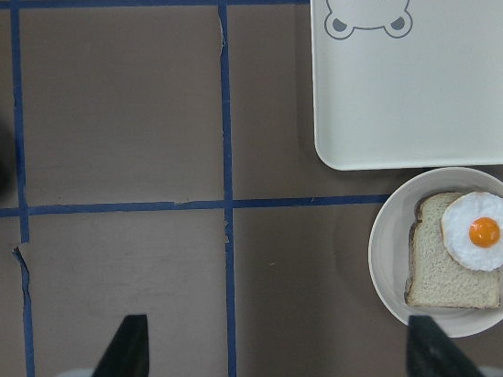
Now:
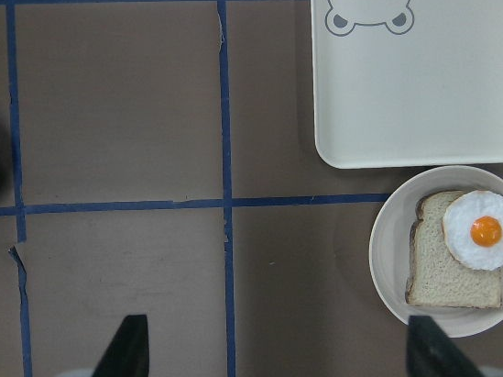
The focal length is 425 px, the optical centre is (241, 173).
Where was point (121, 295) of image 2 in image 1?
[123, 296]
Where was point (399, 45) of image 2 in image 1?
[398, 48]
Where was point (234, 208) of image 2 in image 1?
[234, 209]
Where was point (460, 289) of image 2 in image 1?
[459, 289]
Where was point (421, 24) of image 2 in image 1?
[420, 27]
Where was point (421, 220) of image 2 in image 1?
[420, 221]
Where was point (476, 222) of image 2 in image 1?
[475, 223]
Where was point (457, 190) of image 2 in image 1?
[456, 191]
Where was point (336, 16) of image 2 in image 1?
[335, 20]
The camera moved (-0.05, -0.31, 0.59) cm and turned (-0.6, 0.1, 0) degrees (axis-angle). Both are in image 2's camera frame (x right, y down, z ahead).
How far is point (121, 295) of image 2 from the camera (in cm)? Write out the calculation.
In image 1: (123, 296)
Lens distortion: small
Without the rotation = (123, 296) rotated by (0.6, -0.1, 0) degrees = (123, 291)
Parallax in y = 291 - 295 = -4 px, too small to triangulate
Depth: about 50.0 cm
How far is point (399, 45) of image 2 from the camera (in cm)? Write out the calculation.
In image 1: (398, 48)
Lens distortion: small
Without the rotation = (398, 48) rotated by (0.6, -0.1, 0) degrees = (398, 43)
Parallax in y = 43 - 45 = -2 px, too small to triangulate
Depth: about 49.9 cm
